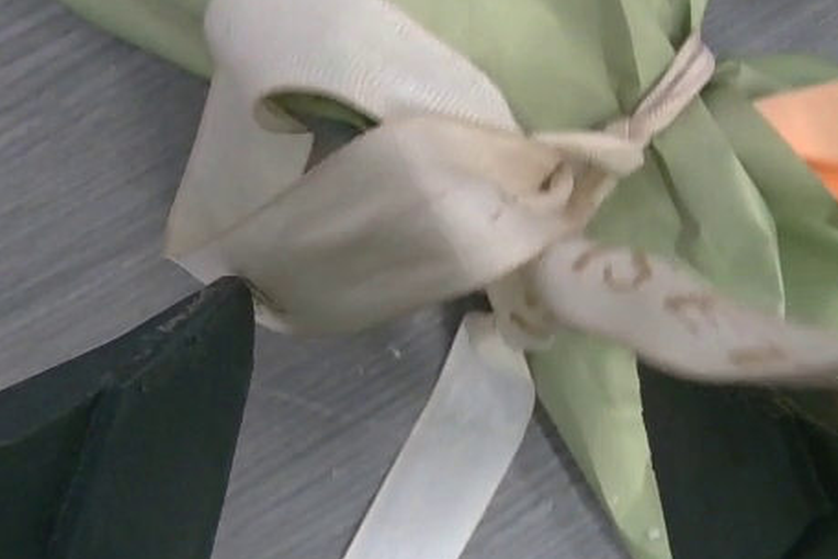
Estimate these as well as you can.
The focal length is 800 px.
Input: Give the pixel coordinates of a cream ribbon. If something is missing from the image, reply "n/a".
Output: (410, 212)
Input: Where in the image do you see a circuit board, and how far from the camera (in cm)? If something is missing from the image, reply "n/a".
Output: n/a
